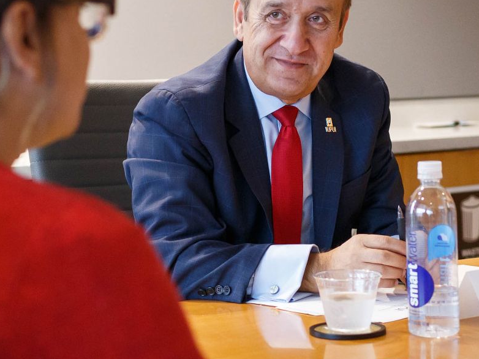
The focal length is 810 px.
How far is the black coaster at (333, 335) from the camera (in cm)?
115.5
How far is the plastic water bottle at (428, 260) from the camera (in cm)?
116.7
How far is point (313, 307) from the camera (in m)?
1.34
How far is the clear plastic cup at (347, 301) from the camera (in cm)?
116.9
